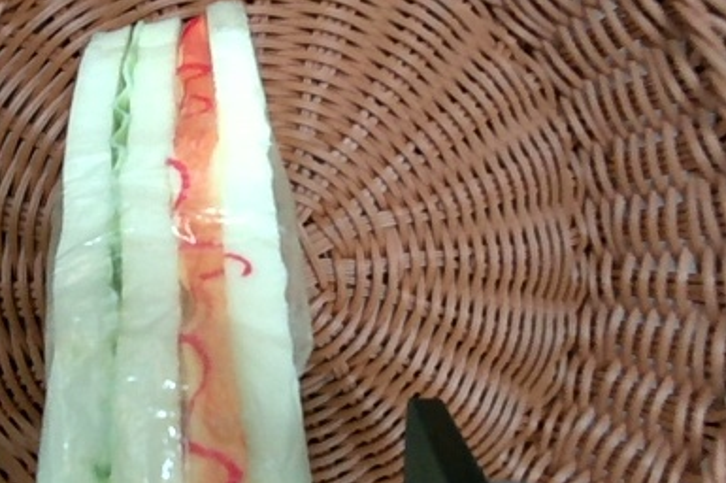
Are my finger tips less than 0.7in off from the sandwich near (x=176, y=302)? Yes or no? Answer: no
